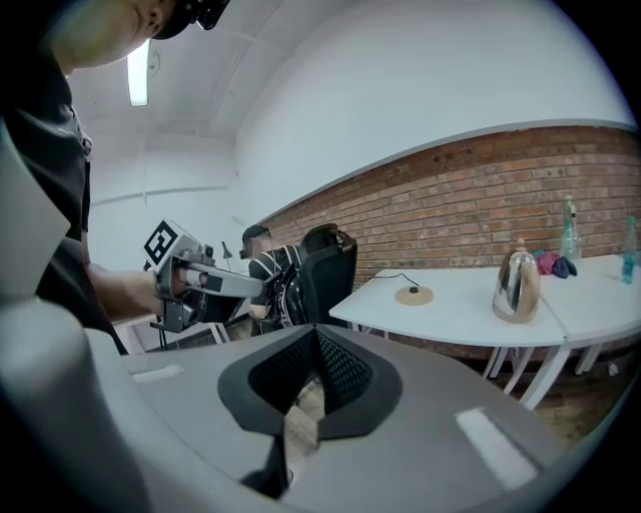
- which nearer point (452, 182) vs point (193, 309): point (193, 309)
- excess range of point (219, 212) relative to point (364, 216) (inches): 41.7
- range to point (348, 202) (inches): 45.3
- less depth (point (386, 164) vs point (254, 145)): point (386, 164)
